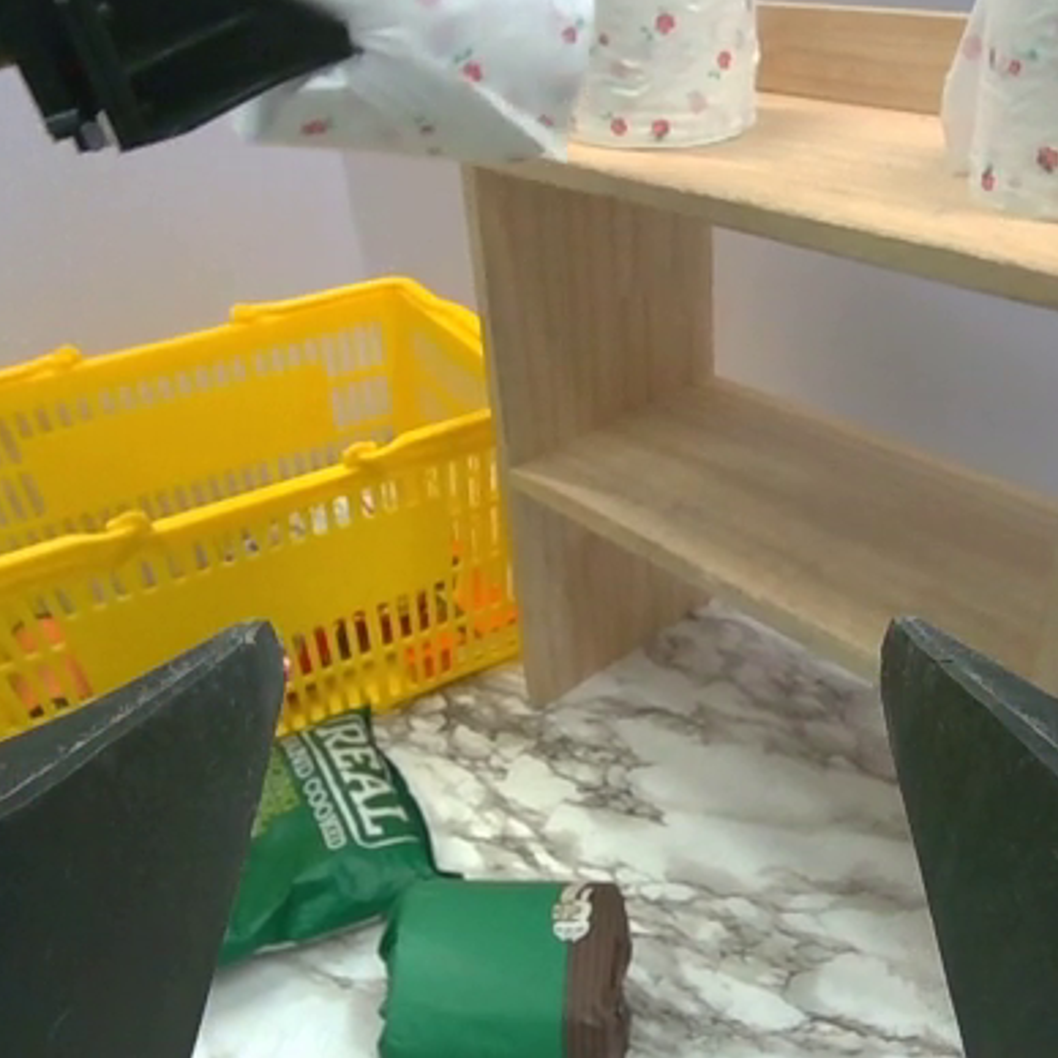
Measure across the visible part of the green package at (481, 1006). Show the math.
Actual size ≈ 11.6 cm
Edges: (385, 1006), (625, 1006)
Apparent size = 625 − 385 = 240 px
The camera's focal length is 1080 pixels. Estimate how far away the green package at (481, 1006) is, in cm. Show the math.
Depth = focal length × actual size / apparent size = 1080 × 11.6 / 240 = 52.2 cm
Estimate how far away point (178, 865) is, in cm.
11.4
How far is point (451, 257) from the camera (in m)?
1.073
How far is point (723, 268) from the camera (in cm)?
87.2
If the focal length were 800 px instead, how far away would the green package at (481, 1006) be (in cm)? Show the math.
Depth = focal length × actual size / apparent size = 800 × 11.6 / 240 = 38.7 cm
